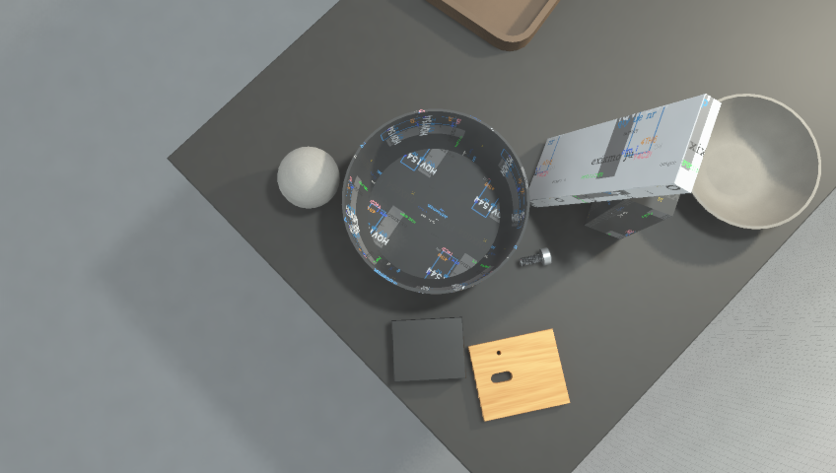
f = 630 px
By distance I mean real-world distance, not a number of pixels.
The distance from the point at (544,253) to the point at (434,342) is 15.4cm.
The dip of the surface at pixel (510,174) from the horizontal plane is 79°.
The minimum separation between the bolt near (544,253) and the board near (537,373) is 6.9cm.
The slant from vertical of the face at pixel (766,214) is 39°.
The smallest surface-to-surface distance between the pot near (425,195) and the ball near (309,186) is 1.6cm.
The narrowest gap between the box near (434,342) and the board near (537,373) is 0.5cm.
